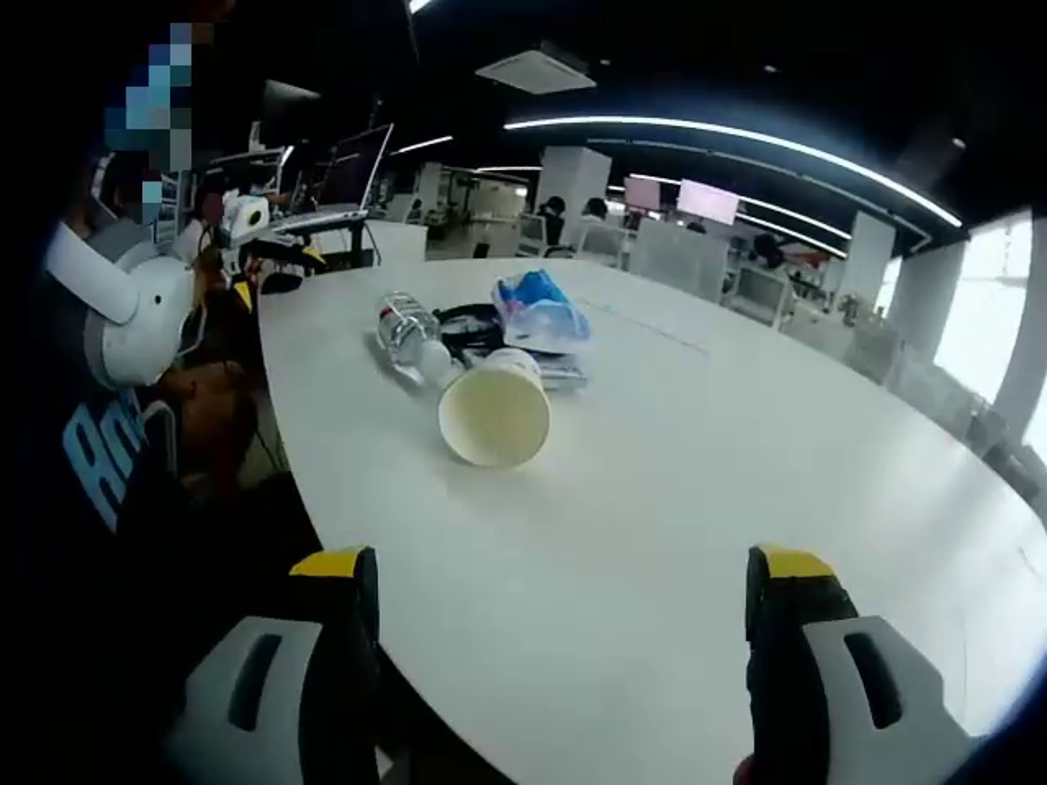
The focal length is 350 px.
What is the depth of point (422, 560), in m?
0.168
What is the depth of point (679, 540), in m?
0.208
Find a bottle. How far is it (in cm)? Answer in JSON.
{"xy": [409, 327], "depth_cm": 30.6}
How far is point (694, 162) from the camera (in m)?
3.940
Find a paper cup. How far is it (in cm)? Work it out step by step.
Position in the image: (496, 404)
Opposite edges: (469, 372), (530, 456)
Span in the image = √((530 - 469)² + (456 - 372)²) = 104 px
Real span ≈ 6.9 cm
Distance from the camera = focal length · real span / span in the image = 350 · 6.9 / 104 = 23.2 cm
